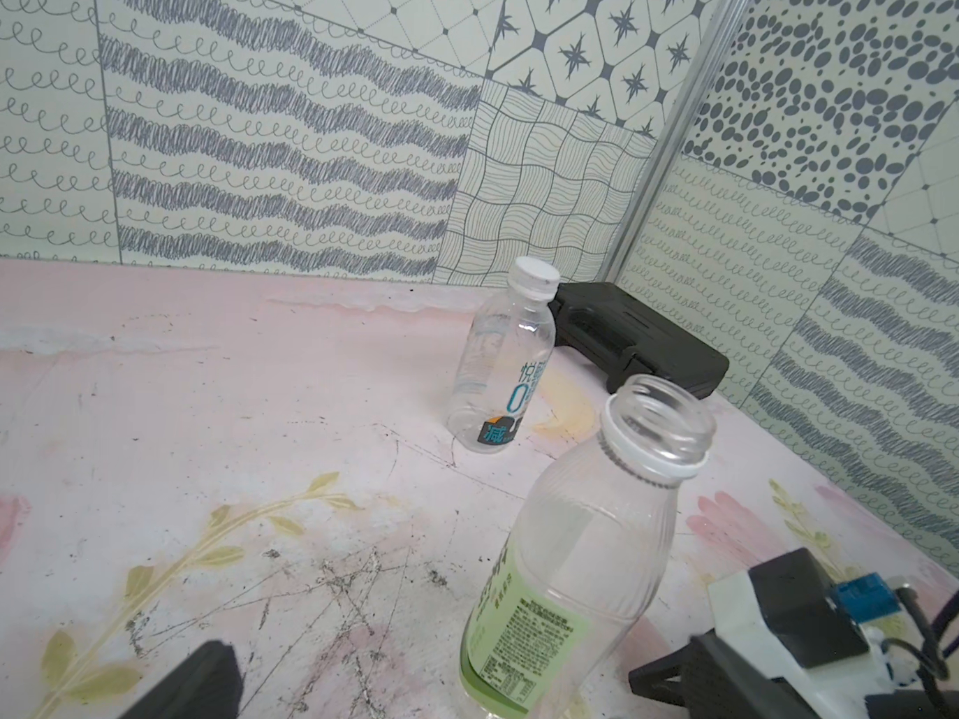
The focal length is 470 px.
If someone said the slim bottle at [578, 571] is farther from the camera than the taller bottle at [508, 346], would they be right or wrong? wrong
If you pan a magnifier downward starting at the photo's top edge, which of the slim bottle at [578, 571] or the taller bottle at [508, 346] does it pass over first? the taller bottle
